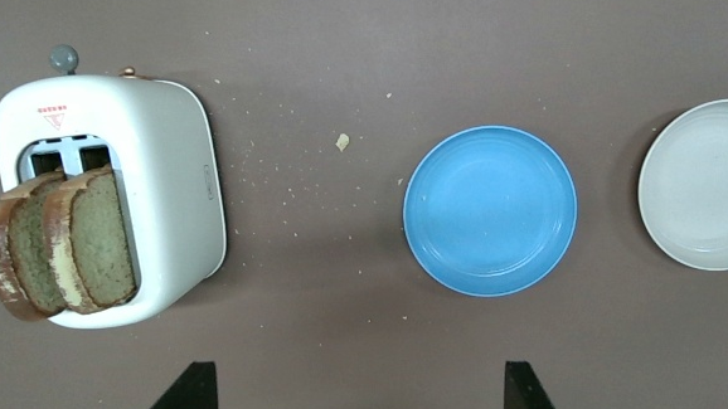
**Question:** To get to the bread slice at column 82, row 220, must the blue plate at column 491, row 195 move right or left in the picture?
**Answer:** left

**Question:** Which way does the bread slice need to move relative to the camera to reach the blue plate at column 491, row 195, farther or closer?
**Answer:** farther

